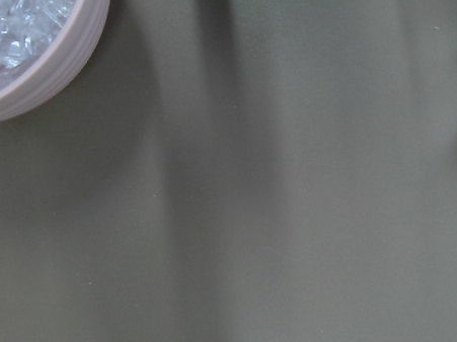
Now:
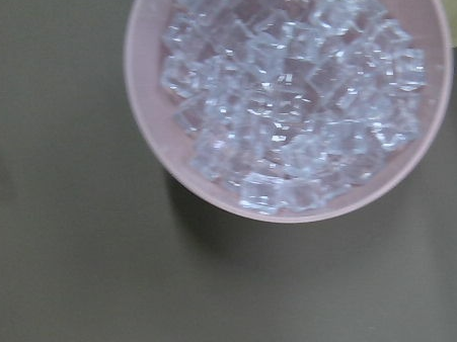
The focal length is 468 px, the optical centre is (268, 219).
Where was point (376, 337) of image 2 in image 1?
[95, 295]
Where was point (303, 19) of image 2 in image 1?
out of view
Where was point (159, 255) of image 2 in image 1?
out of view
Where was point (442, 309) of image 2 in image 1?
[173, 266]
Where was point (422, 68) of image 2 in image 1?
out of view
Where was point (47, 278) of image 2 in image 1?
out of view
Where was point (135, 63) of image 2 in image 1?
out of view
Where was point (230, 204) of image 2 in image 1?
out of view
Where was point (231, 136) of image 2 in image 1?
out of view
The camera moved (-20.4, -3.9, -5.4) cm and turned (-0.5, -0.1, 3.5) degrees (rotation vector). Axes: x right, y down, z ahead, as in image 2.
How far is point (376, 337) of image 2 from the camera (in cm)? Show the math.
Match in image 1: (95, 295)
Lens distortion: small
Without the rotation = (95, 295) rotated by (0.5, 0.1, -3.5) degrees = (101, 301)
Shift in x = 101 − 376 = -275 px
Pixels from centre = 101 − 268 = -167 px
Depth = (focal length × move right − pixels from centre × move ahead) / shift = (468 × (-20.4) − (-167) × (-5.4)) / (-275) = (-9547.2 − 901.8) / (-275) = -10449 / (-275) = 38.0 cm
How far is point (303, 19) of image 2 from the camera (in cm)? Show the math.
Match in image 1: out of view, so can't triangulate
Depth by eye ≈ 33.1 cm
